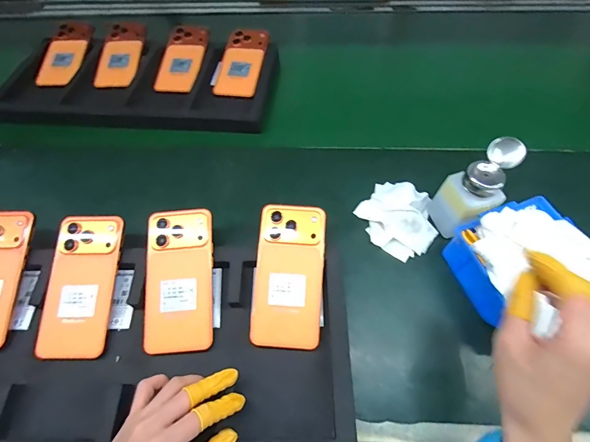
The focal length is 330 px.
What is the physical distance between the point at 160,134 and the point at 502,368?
21.75 inches

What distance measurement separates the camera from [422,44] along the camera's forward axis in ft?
2.401

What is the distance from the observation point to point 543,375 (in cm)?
23.0

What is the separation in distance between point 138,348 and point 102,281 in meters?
0.090

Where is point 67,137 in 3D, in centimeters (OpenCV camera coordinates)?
(-36.9, -13.5, 53.8)

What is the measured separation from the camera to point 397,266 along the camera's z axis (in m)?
0.420

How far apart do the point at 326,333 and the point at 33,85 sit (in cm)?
67.7

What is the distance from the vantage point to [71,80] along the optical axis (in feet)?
1.987

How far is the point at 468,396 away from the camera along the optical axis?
0.383 meters

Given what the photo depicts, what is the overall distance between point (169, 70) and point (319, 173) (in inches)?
13.95

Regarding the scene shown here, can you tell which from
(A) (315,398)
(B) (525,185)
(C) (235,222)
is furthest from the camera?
(B) (525,185)

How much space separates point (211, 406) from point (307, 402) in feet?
0.303

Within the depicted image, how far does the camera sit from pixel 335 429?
30.8cm

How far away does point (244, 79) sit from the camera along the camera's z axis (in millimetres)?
595

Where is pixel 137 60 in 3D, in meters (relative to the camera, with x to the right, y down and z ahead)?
(-0.296, -0.303, 0.625)

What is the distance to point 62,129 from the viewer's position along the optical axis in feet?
1.786

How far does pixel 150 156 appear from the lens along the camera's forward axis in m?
0.543

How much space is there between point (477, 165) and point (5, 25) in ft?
3.412

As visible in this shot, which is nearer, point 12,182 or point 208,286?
point 208,286

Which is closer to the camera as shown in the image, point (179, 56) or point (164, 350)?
point (164, 350)

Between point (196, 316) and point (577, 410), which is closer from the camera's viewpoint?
point (577, 410)

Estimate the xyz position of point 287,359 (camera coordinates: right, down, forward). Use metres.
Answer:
(-0.008, 0.150, 0.359)

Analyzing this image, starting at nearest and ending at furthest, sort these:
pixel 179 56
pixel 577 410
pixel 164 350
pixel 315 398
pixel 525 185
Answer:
pixel 577 410 → pixel 315 398 → pixel 164 350 → pixel 525 185 → pixel 179 56
